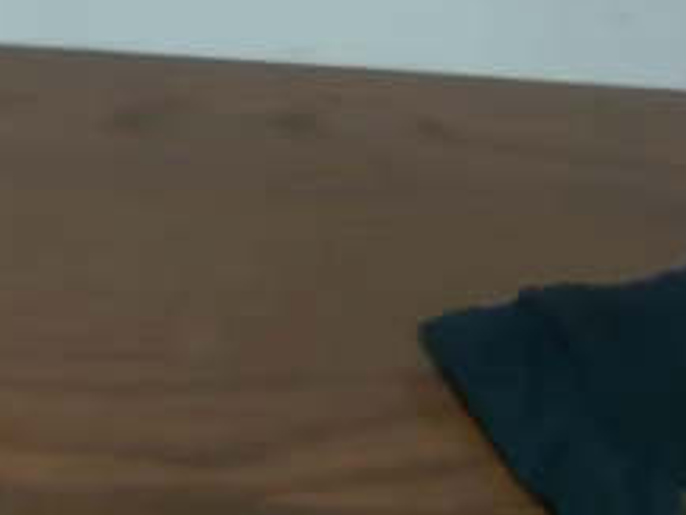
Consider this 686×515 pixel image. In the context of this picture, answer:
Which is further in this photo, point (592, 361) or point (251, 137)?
point (251, 137)

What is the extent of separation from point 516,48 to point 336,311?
28.8 cm

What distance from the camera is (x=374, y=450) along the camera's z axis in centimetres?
35.6

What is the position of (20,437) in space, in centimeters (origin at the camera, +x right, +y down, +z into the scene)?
(-10.6, 5.9, 32.7)

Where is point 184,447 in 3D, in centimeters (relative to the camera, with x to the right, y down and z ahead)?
(-5.3, 6.3, 34.0)

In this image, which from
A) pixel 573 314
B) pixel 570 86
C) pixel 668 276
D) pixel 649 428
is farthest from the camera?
pixel 570 86

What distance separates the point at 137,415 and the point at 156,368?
26 millimetres

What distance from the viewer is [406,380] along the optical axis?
38.9 centimetres

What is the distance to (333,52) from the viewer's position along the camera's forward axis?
620mm

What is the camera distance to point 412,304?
429 millimetres

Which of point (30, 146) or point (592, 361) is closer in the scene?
point (592, 361)

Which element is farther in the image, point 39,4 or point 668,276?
point 39,4

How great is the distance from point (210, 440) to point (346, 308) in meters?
0.098

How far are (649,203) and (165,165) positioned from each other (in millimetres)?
238

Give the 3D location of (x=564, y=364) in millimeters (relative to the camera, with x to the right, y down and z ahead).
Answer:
(75, 37, 385)

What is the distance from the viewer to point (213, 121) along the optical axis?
53.6 cm

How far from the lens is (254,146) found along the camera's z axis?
519 mm

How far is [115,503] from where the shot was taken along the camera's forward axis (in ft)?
1.027

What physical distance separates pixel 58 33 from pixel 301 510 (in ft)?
1.196

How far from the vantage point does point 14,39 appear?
0.578m

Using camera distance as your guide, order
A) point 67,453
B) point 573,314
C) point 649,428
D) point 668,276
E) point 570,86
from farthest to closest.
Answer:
point 570,86 → point 668,276 → point 573,314 → point 649,428 → point 67,453

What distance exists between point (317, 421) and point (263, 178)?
166 mm

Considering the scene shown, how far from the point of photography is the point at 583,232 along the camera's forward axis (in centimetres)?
50.2
